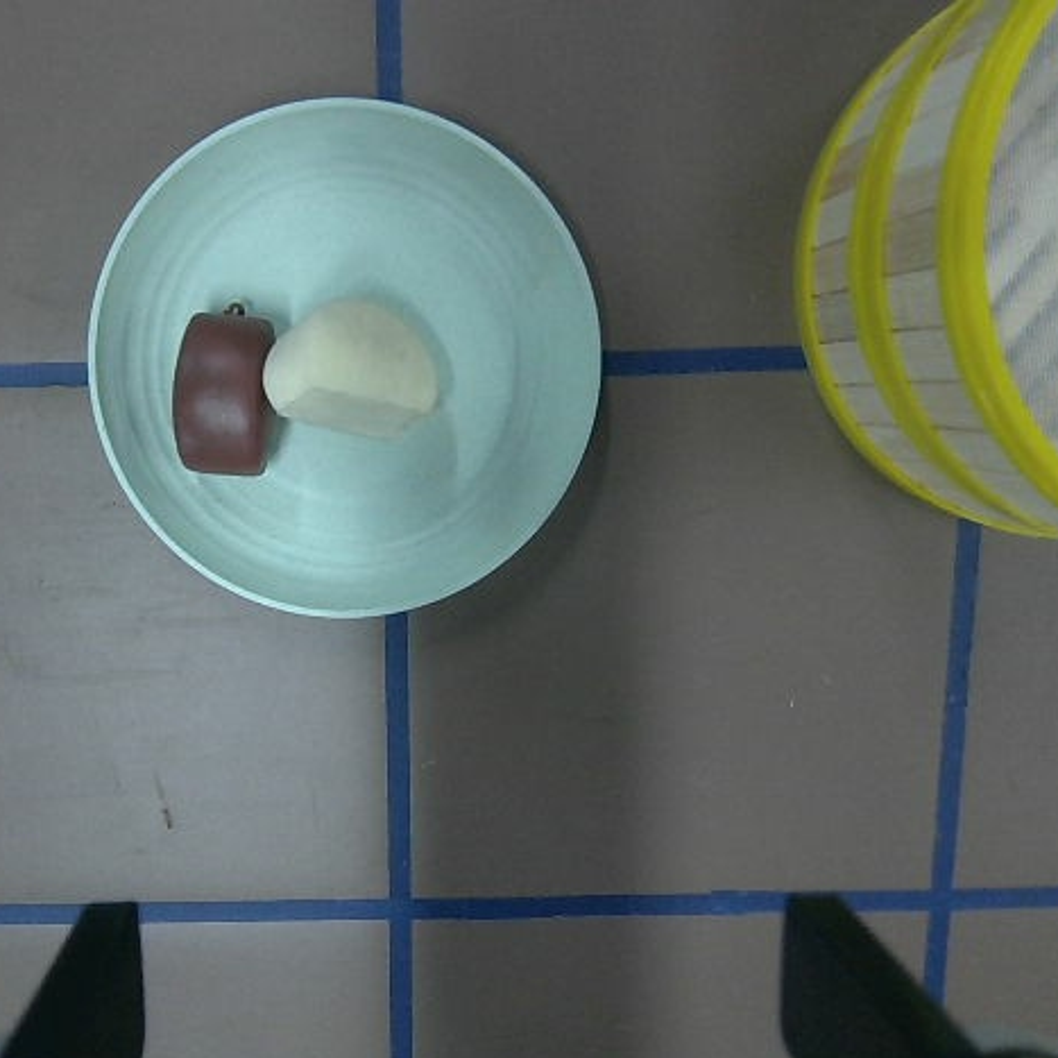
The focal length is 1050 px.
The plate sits 42.0 cm from the camera.
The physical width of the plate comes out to 19.9 cm.
